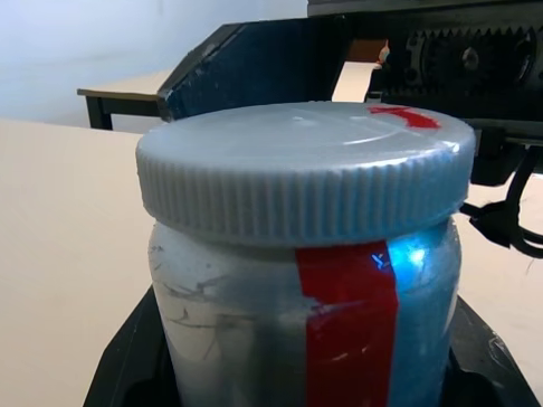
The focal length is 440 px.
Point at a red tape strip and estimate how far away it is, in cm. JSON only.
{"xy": [350, 280], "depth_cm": 6.5}
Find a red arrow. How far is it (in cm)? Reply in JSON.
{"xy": [413, 119], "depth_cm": 7.9}
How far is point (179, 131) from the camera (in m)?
0.08
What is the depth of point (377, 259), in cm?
6.5
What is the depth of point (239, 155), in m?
0.06
